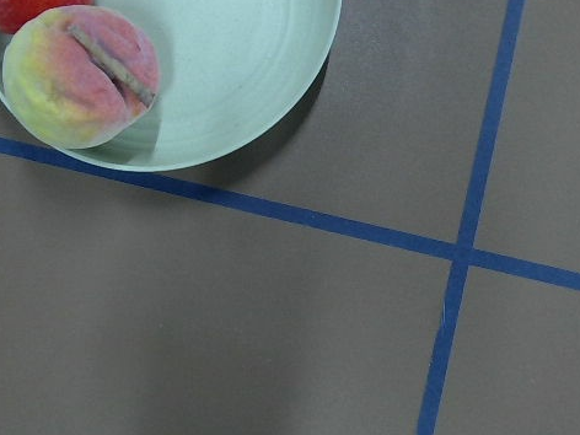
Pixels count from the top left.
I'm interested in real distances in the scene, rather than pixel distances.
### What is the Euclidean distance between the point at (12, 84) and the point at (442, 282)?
About 27.1 cm apart.

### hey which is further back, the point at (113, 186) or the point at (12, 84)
The point at (113, 186) is farther.

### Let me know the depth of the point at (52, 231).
It's about 35.6 cm away.

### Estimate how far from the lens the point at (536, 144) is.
36.1 cm from the camera.

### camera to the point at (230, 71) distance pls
I'd estimate 36.0 cm.

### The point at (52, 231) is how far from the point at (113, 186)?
Close to 4.9 cm.

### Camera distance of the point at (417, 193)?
Around 35.8 cm.

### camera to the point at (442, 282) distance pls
It's roughly 35.4 cm from the lens.

